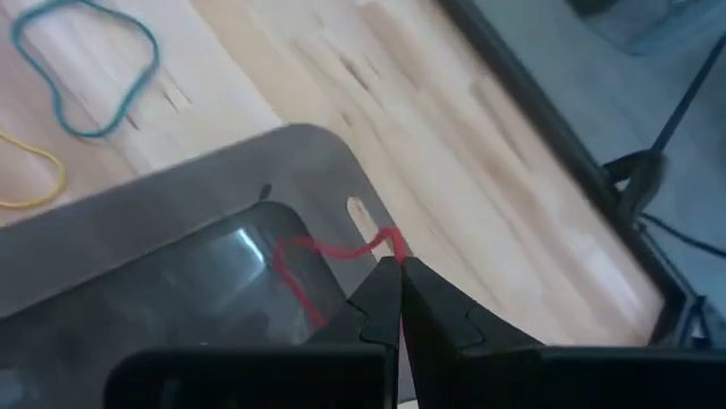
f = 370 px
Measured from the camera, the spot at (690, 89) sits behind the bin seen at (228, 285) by 245.0 cm.
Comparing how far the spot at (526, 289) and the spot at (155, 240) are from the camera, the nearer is the spot at (155, 240).
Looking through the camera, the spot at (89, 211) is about 13.4 cm away.
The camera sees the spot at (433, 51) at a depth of 35.3 cm.
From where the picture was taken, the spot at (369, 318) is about 6.8 cm away.
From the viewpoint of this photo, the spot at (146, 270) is 19.9 cm away.
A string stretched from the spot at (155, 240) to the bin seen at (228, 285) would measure 4.7 cm.
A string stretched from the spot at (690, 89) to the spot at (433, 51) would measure 334.5 cm.
